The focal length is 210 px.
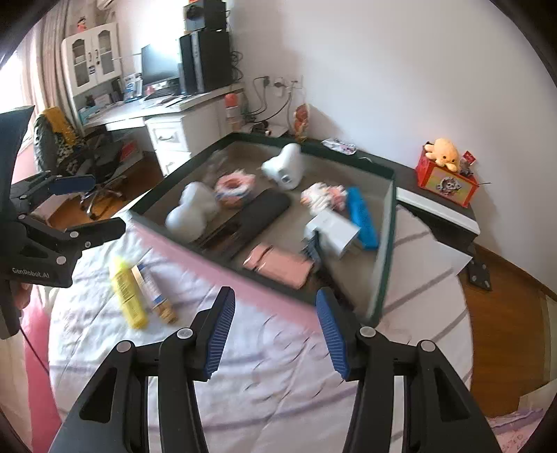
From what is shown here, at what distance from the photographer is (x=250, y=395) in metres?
0.141

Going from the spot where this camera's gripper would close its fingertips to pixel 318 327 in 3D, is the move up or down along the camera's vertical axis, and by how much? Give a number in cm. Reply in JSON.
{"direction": "down", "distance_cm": 3.7}

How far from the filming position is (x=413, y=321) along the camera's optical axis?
17.4 cm

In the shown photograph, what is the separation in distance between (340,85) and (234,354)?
1.192 metres

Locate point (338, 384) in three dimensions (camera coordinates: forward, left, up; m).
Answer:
(0.144, -0.054, -0.122)

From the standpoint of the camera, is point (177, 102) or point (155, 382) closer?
point (155, 382)

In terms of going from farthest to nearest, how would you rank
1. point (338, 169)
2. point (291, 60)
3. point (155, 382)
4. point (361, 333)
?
point (291, 60) > point (338, 169) > point (155, 382) > point (361, 333)

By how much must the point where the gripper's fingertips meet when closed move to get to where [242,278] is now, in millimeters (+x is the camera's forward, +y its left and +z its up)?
(36, 26, 6)

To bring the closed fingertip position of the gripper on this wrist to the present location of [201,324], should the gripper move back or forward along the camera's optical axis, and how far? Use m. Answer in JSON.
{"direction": "back", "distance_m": 0.051}

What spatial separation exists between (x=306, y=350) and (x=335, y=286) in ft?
0.211

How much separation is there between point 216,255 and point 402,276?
19.9cm

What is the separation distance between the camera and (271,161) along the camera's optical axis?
29.8cm

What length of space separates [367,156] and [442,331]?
1.078 m

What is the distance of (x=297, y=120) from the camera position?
3.326ft

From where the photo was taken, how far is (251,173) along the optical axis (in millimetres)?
335

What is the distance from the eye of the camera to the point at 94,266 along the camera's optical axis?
218mm

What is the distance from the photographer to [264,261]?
0.174 metres

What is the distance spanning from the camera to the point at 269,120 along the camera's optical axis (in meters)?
1.174

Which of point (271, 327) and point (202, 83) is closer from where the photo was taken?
point (271, 327)

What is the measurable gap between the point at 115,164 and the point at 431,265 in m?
1.936

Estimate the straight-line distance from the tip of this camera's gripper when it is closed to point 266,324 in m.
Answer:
0.070

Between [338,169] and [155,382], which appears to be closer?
[155,382]

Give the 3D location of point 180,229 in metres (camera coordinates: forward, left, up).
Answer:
(0.217, 0.101, 0.010)

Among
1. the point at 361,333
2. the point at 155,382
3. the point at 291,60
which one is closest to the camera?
the point at 361,333

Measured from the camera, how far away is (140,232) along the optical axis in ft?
0.738

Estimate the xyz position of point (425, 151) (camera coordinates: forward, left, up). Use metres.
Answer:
(0.819, -0.762, 0.439)

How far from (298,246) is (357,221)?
0.079m
